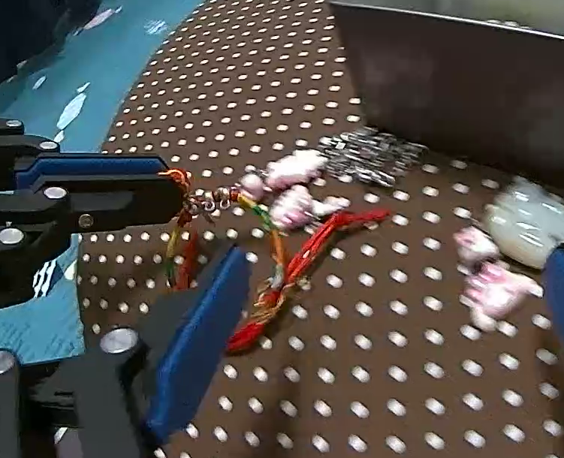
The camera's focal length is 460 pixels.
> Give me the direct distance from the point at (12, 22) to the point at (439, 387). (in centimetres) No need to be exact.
140 cm
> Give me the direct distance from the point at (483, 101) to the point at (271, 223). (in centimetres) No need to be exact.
10 cm
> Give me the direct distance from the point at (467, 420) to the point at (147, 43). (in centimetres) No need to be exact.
102 cm
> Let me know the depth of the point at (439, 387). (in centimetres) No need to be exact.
14 cm
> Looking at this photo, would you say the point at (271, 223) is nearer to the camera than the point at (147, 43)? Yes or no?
Yes
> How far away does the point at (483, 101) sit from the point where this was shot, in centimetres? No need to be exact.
14 cm
